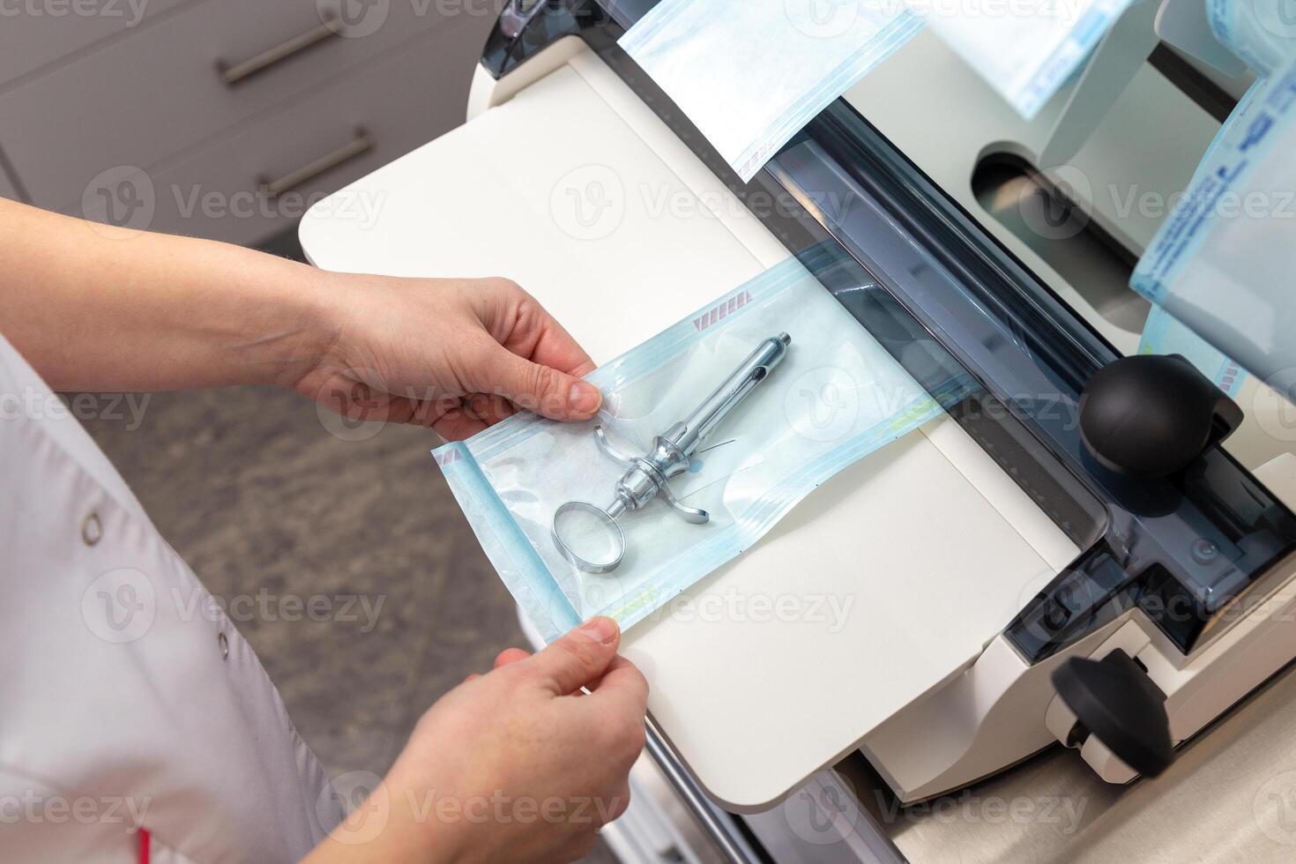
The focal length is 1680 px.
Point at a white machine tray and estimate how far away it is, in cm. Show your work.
Pixel: (835, 554)
Edge pixels: (477, 93), (912, 698)
Apparent span = sqrt((912 - 477)^2 + (698 - 93)^2) = 745 px
Physical span ≈ 34.0 cm
Distance = focal length * physical span / apparent span = 1680 * 34.0 / 745 = 76.7 cm
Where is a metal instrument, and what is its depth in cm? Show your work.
Pixel: (659, 465)
Edge pixels: (568, 558), (788, 336)
Apparent span = sqrt((788 - 568)^2 + (558 - 336)^2) = 313 px
Physical span ≈ 14.1 cm
Distance = focal length * physical span / apparent span = 1680 * 14.1 / 313 = 75.7 cm
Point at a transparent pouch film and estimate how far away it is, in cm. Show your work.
Pixel: (722, 469)
Edge pixels: (488, 554), (882, 348)
Apparent span = sqrt((882 - 488)^2 + (554 - 348)^2) = 445 px
Physical span ≈ 20.4 cm
Distance = focal length * physical span / apparent span = 1680 * 20.4 / 445 = 77.0 cm
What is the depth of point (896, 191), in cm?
79.7
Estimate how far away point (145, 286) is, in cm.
81.3
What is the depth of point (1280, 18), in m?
0.695
